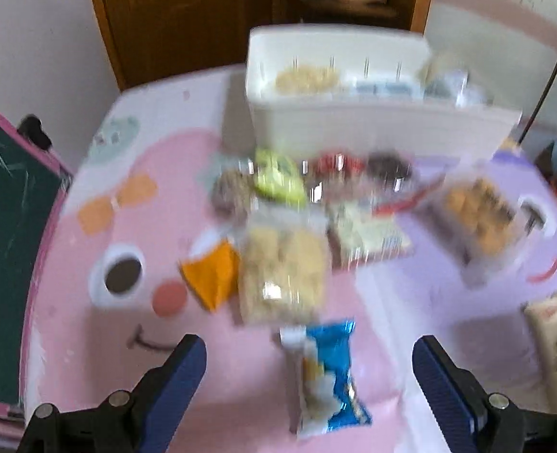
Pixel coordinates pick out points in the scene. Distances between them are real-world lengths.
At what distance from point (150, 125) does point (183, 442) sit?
1.297 ft

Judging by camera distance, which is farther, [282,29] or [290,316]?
[282,29]

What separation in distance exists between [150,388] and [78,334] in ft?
0.68

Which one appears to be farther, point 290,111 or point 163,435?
point 290,111

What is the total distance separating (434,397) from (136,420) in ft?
0.30

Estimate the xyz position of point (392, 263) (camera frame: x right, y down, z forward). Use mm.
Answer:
(96, 30, 235)

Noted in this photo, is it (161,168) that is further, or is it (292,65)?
(292,65)

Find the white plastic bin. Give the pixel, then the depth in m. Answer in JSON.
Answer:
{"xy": [374, 117], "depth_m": 0.254}

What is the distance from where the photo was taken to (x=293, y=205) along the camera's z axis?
9.56 inches

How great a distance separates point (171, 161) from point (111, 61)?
1397 mm

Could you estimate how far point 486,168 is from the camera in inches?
12.05

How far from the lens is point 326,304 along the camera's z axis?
0.22m

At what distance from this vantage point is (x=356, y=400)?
162mm

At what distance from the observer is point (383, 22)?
818 mm

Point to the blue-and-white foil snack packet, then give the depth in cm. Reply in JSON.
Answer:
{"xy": [329, 379], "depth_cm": 16.3}

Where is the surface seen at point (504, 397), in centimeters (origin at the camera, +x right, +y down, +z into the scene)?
(6.5, 4.8, 5.6)

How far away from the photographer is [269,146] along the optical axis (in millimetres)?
285

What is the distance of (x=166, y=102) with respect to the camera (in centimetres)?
42.7

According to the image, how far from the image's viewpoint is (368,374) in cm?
18.3
